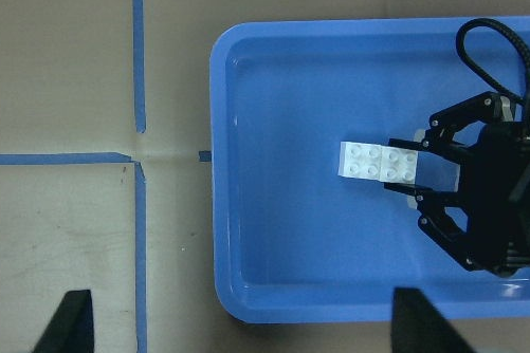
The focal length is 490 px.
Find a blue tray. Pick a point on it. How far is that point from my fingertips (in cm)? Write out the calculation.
Where the fingertips would meet: pixel (245, 294), depth ≈ 16.0 cm
Blue tray: pixel (315, 245), depth ≈ 46.0 cm
Ahead = object depth - fingertip depth = 46.0 - 16.0 = 30.0 cm
Right of the fingertips ≈ 9.0 cm
Down from the fingertips ≈ 6.2 cm
Total distance = √(ahead² + right² + down²) = √(30.0² + 9.0² + 6.2²) = 31.9 cm
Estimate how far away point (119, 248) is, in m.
0.465
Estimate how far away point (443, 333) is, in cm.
11.7
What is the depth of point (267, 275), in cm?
46.0
